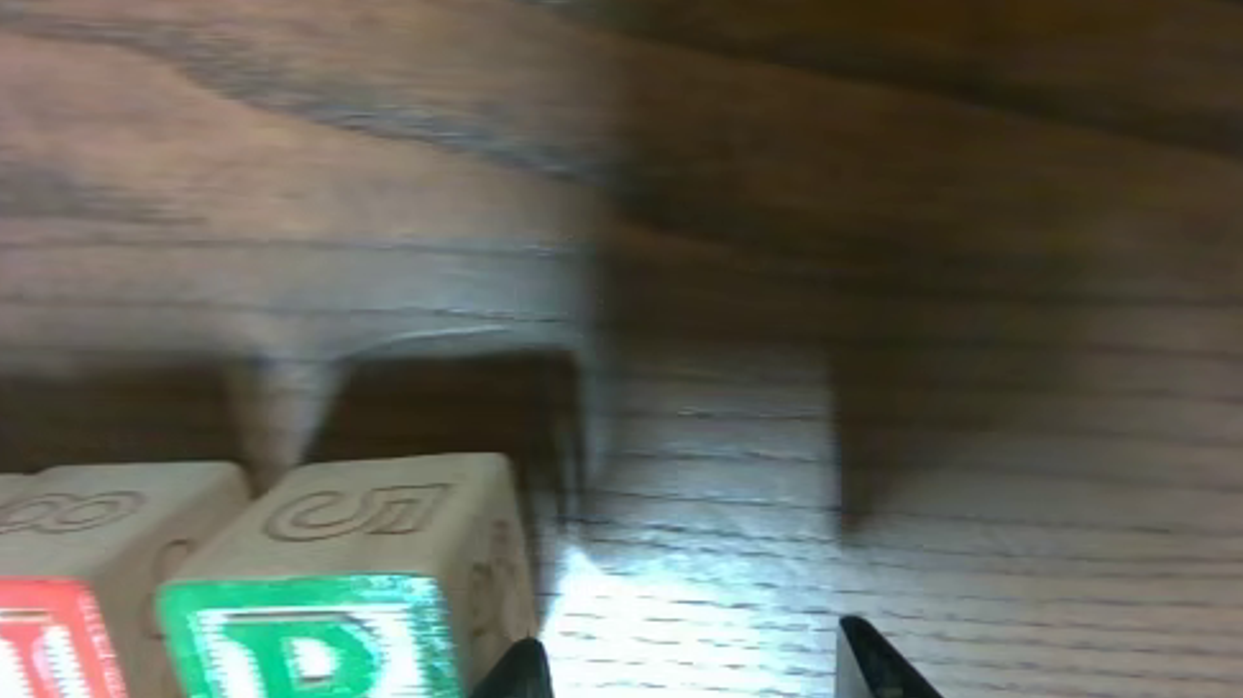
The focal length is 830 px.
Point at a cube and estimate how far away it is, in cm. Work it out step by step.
Pixel: (351, 607)
Edge pixels: (181, 672), (533, 596)
Size in pixels = √((533 - 181)² + (672 - 596)²) = 360 px
Real size ≈ 4.0 cm
Depth = focal length × real size / size in pixels = 830 × 4.0 / 360 = 9.2 cm
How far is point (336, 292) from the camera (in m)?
0.103
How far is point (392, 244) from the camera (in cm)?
10.0
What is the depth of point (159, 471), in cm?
10.9
